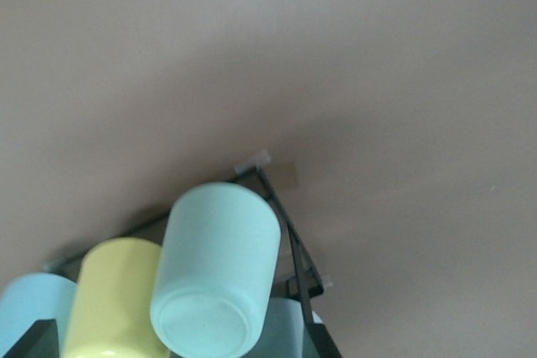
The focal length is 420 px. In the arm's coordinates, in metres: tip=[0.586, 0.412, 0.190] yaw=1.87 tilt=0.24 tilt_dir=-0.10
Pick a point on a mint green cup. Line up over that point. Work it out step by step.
Mint green cup: at (217, 274)
Where the gripper would land: (197, 272)
Gap right in the picture ≈ 0.010 m
Gap up in the picture ≈ -0.001 m
Picture right, in the arm's axes = (cos(yaw), sin(yaw)) = (cos(1.87), sin(1.87)) = (-0.295, 0.956)
Picture up, in the arm's axes = (-sin(yaw), cos(yaw)) = (-0.956, -0.295)
Move = gap right × picture right + gap up × picture up = 0.010 × (-0.295, 0.956) + (-0.001) × (-0.956, -0.295) = (-0.002, 0.010) m
Target = tip + move = (0.586, 0.412) + (-0.002, 0.010) = (0.584, 0.422) m
Length of the move = √((-0.002)² + 0.010²) = 0.010 m
Lined up already (within 0.02 m)? 0.010 < 0.02, so yes
